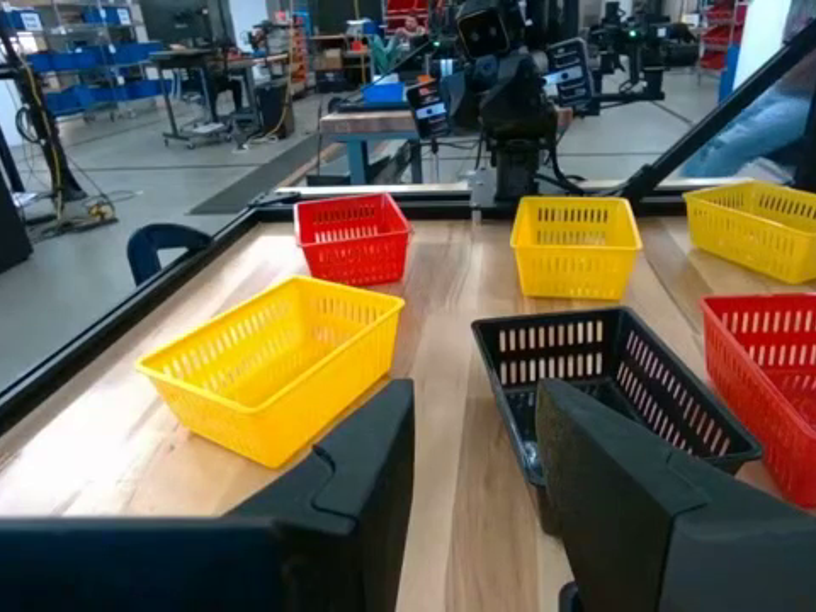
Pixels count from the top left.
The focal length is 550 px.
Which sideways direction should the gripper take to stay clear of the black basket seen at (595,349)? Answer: left
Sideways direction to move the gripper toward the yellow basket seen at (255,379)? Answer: left
